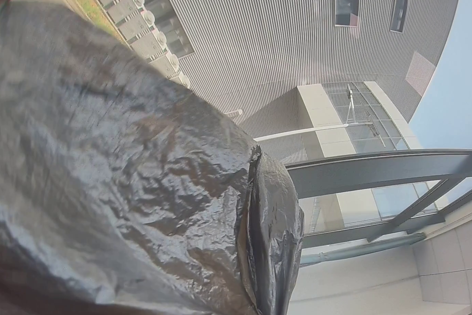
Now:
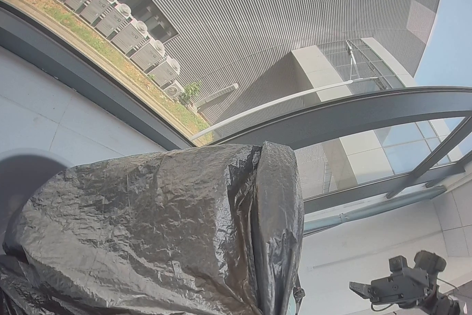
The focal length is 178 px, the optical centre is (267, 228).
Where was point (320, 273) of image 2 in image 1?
[295, 308]
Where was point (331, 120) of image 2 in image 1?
[309, 180]
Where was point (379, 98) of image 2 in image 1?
[359, 161]
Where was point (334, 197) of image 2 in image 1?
[319, 237]
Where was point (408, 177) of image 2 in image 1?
[388, 225]
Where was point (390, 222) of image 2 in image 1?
[368, 264]
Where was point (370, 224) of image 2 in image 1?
[348, 265]
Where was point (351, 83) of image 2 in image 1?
[347, 126]
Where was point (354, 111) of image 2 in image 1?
[332, 173]
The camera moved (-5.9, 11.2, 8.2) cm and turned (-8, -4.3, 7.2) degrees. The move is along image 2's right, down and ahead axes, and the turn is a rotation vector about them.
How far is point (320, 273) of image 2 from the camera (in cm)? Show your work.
In image 1: (295, 308)
Lens distortion: too large to triangulate
Estimated depth ≈ 279.7 cm
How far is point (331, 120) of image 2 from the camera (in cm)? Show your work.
In image 1: (309, 180)
Lens distortion: too large to triangulate
Estimated depth ≈ 71.4 cm
